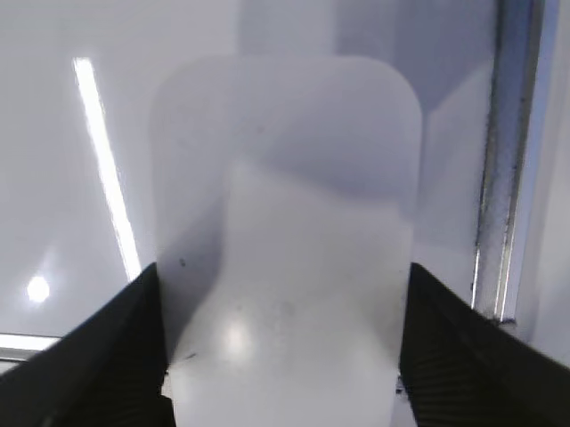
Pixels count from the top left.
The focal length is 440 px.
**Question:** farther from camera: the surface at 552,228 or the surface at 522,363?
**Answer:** surface at 552,228

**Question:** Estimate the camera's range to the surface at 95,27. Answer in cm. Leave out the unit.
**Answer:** 18.3

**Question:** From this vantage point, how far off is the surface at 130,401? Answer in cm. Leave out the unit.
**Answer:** 8.7

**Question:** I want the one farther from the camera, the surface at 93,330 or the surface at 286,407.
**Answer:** surface at 286,407

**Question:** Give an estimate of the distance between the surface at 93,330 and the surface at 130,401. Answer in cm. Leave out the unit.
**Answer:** 1.6

